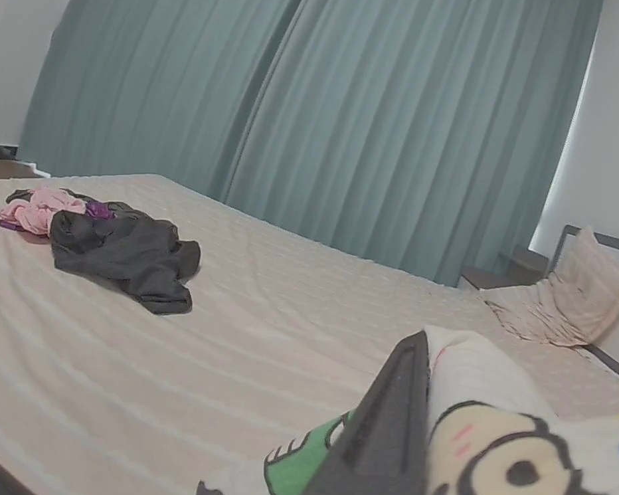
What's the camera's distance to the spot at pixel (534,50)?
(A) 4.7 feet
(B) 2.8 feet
(A)
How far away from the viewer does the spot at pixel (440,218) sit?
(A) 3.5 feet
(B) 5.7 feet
(B)
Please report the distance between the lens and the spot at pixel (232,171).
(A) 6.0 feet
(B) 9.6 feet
(A)
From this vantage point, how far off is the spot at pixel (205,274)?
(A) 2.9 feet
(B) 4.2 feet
(A)
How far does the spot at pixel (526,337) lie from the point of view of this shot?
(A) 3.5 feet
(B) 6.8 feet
(A)
